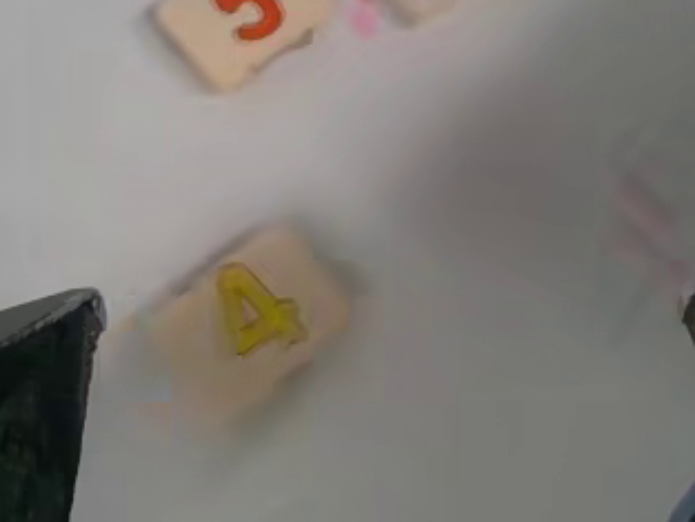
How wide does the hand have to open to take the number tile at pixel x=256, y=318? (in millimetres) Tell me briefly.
Just about 27 millimetres.
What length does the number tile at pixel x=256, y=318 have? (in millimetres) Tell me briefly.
About 39 millimetres.
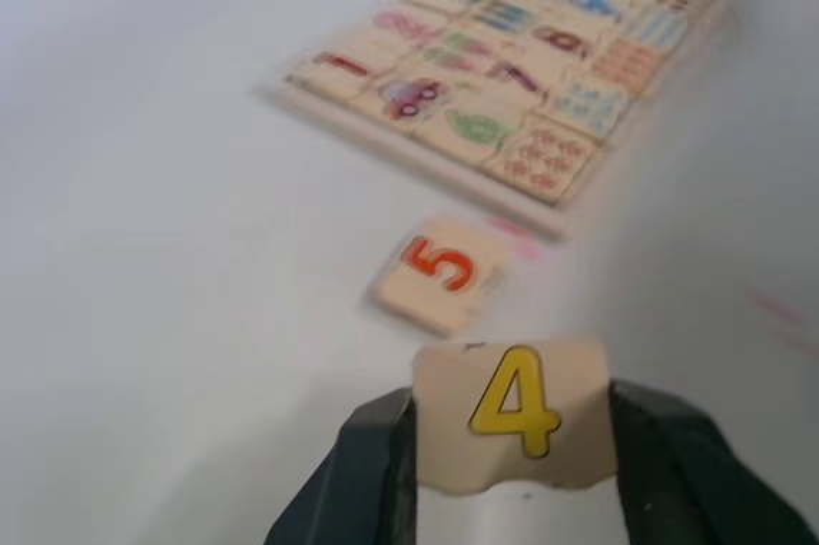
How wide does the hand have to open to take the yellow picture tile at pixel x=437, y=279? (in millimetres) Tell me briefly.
Just about 28 millimetres.
